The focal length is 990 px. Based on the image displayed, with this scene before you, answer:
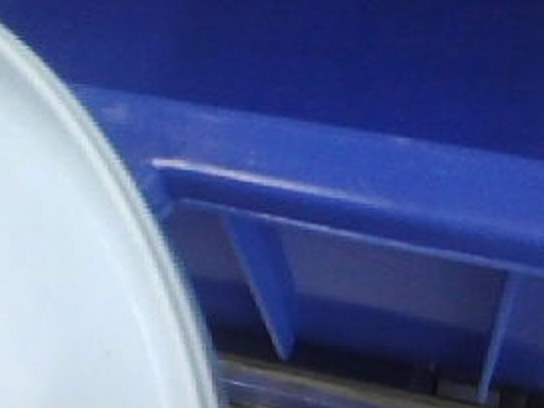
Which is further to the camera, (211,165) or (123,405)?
(211,165)

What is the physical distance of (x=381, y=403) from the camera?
1.125ft

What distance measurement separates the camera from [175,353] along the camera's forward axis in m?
0.12

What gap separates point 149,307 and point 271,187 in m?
0.08

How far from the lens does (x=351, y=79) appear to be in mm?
418

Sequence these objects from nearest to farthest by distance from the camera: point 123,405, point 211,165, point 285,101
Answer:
point 123,405, point 211,165, point 285,101

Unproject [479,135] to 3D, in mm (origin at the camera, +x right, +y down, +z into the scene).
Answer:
(82, -27, 400)

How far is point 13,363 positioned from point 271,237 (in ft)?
0.39

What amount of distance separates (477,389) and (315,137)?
156mm

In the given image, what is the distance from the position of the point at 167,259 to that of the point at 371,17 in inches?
12.87

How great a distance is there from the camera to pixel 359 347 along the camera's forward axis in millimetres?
331

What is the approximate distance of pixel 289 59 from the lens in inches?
16.81

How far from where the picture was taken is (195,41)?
0.44 meters

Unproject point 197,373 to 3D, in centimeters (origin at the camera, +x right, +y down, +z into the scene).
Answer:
(-0.9, 2.0, 11.6)

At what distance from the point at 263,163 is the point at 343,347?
0.477 feet

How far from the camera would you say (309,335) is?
33.2cm

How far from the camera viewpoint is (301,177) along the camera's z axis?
7.92 inches

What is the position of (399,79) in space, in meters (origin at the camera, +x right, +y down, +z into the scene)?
(0.052, -0.052, 0.415)

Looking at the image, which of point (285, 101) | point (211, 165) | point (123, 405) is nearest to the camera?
point (123, 405)

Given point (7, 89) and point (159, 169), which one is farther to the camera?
point (159, 169)

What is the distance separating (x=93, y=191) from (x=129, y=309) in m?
0.02

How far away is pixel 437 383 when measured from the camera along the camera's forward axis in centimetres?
33.7

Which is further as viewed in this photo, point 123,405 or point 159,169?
point 159,169
